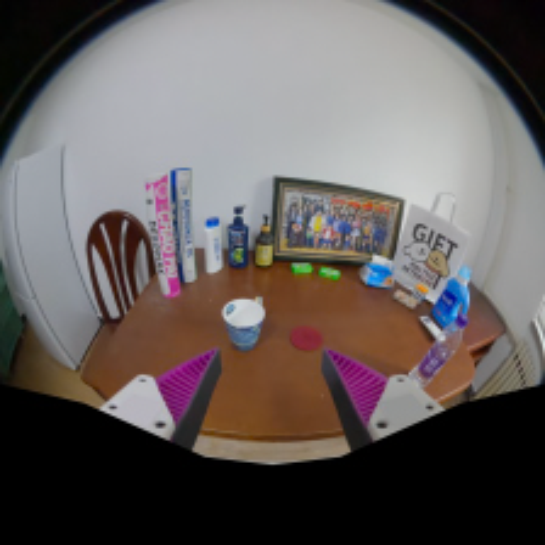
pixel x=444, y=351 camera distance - 313 mm.
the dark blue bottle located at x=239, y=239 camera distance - 753 mm.
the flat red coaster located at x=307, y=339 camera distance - 543 mm.
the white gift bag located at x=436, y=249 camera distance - 648 mm.
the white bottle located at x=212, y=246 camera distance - 728 mm.
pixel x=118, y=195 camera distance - 764 mm.
